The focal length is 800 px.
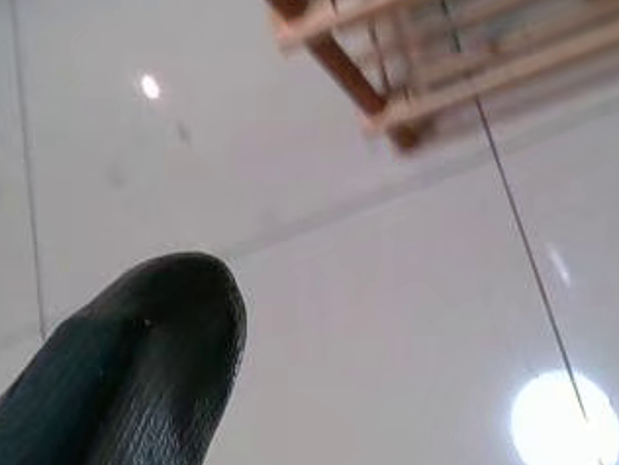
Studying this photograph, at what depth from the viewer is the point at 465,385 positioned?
2.436 ft

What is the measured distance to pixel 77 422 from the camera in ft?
0.221

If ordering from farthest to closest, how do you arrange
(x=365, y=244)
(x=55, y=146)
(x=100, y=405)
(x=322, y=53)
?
(x=55, y=146)
(x=365, y=244)
(x=322, y=53)
(x=100, y=405)

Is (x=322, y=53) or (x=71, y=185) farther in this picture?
(x=71, y=185)

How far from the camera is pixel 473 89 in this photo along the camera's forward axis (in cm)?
78.2

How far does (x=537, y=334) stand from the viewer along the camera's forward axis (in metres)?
0.725

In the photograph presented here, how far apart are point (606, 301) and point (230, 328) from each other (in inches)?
26.37

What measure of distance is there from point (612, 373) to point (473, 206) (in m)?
0.208

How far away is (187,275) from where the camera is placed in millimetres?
91

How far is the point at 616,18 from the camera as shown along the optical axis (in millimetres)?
748

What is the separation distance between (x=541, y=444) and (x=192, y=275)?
2.186 feet

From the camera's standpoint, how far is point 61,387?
0.232 feet

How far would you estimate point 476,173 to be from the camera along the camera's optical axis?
2.580ft

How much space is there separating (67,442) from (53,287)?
0.940m

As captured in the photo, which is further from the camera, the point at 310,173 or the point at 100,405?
the point at 310,173

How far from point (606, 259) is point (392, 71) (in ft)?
0.884

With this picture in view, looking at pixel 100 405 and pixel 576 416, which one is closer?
pixel 100 405

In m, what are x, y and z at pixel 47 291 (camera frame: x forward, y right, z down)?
(0.967, -0.297, 0.067)

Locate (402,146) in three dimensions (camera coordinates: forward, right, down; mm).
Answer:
(824, 97, -90)

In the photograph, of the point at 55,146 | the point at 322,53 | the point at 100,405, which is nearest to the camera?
the point at 100,405

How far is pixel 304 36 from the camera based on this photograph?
2.025 ft

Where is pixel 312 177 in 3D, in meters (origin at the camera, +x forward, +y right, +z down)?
(0.864, 0.005, -0.059)

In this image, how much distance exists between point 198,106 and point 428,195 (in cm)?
30.3
